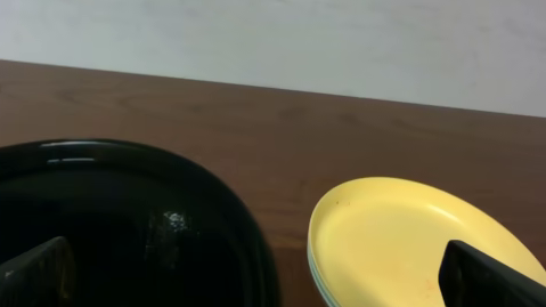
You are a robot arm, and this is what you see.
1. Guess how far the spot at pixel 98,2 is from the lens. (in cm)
55.0 cm.
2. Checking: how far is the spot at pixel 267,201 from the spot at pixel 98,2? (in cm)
42.2 cm.
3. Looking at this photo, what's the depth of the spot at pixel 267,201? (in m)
0.384 m.
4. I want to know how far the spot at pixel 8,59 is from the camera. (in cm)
61.1 cm.
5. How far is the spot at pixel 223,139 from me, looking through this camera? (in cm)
47.8 cm.
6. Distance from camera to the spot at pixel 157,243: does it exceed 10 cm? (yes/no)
Yes.
